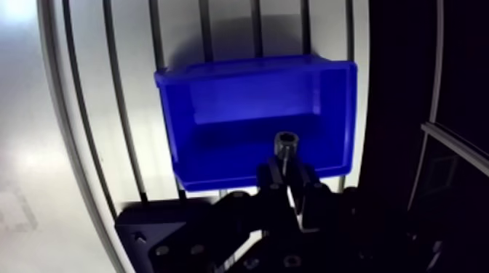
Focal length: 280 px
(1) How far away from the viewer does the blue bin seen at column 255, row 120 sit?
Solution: Estimated at 293 mm.
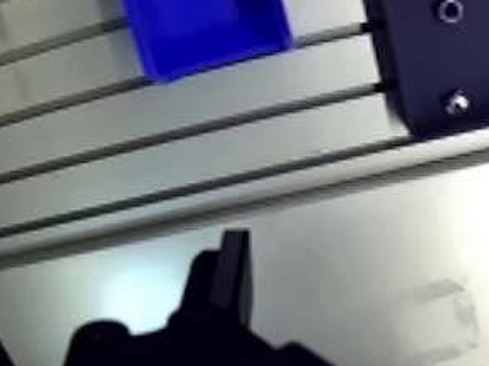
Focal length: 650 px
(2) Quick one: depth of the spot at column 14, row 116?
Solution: Somewhere near 528 mm.
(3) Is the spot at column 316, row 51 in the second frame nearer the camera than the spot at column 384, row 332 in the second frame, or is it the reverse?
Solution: the spot at column 316, row 51 in the second frame
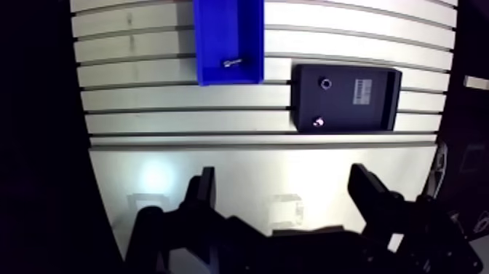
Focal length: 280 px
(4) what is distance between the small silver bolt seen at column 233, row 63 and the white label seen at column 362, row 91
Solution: About 255 mm, straight-line.
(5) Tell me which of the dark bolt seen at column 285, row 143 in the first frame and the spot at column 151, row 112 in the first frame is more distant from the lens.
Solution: The farther one is the spot at column 151, row 112 in the first frame.
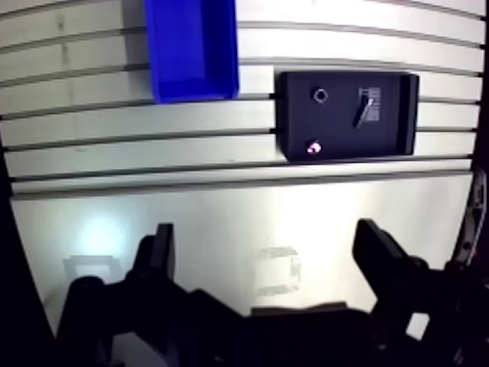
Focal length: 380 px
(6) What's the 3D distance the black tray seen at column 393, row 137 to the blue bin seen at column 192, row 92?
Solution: 318 mm or so.
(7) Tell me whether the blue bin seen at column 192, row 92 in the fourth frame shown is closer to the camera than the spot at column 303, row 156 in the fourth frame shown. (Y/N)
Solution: Y
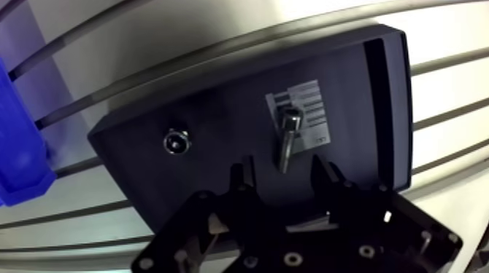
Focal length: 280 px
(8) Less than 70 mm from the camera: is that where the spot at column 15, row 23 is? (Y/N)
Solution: N
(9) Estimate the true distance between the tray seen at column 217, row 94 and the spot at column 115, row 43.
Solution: The distance is about 78 mm.
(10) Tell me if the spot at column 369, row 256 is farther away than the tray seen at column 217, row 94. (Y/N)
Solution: N
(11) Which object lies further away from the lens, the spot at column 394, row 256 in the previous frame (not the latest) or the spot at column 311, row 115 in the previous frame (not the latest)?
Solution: It's the spot at column 311, row 115 in the previous frame (not the latest).
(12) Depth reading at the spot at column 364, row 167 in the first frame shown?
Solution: It's about 1427 mm away.
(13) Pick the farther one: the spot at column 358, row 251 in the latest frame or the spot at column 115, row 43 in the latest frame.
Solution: It's the spot at column 115, row 43 in the latest frame.
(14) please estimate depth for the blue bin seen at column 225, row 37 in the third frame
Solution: Approximately 456 mm.
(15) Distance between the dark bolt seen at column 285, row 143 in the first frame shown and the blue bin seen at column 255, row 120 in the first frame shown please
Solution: Roughly 133 mm.
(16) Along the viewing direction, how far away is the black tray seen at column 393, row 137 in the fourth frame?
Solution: The black tray seen at column 393, row 137 in the fourth frame sits about 556 mm away.
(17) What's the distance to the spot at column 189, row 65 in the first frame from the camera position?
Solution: The depth is 271 mm.
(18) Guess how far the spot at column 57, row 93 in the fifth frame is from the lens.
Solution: Roughly 179 mm.
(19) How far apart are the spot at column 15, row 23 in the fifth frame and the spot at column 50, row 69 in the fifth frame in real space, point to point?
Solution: About 52 mm apart.
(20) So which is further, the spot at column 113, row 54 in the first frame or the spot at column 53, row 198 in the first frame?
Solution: The spot at column 53, row 198 in the first frame is the farther one.
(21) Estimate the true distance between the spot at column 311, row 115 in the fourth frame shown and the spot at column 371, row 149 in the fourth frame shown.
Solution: Roughly 114 mm in a straight line.
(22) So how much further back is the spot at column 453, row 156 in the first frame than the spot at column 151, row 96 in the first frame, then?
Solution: It's 1146 mm deeper.
